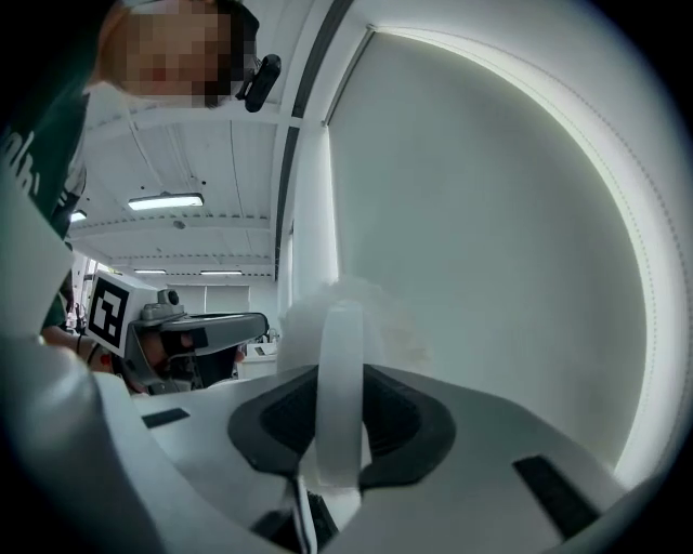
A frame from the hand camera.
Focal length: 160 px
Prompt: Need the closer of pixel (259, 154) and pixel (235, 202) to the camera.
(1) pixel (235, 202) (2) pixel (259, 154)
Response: 2

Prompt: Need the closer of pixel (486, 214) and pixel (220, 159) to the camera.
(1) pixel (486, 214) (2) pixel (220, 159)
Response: 1

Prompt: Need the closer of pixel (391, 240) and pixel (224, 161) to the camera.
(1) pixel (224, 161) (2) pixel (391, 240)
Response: 2

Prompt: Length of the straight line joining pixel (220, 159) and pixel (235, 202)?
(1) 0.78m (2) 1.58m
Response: 1

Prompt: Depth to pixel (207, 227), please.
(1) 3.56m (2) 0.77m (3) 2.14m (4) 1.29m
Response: 3

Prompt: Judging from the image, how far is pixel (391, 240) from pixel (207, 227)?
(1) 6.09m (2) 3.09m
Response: 2

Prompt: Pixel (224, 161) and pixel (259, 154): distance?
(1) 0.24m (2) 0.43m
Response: 2

